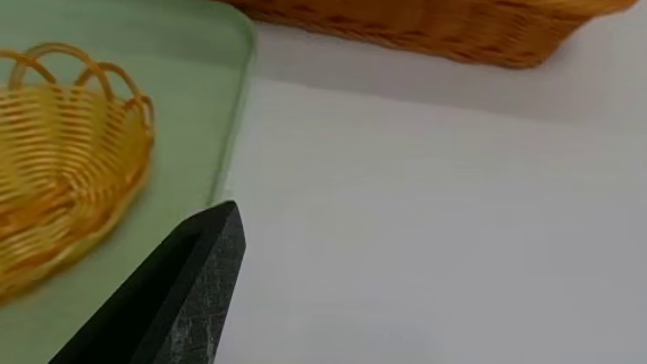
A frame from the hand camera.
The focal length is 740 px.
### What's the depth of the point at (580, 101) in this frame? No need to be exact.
18 in.

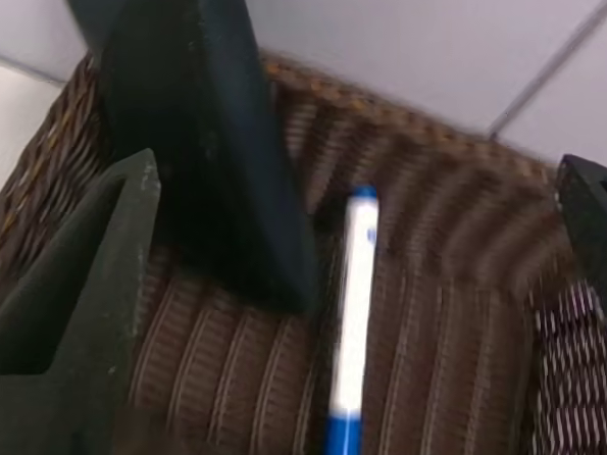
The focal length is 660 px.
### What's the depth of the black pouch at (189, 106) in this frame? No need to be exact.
10 in.

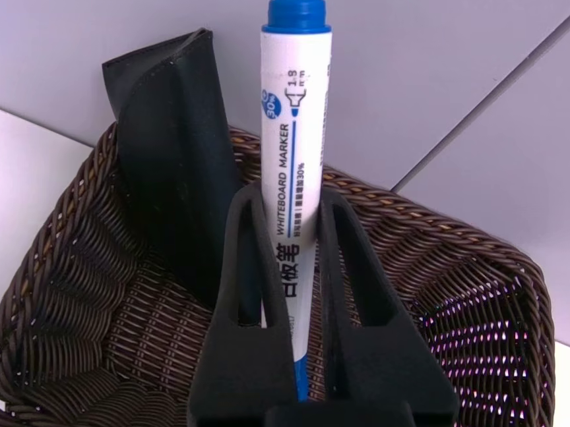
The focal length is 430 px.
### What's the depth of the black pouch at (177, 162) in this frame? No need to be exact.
9 in.

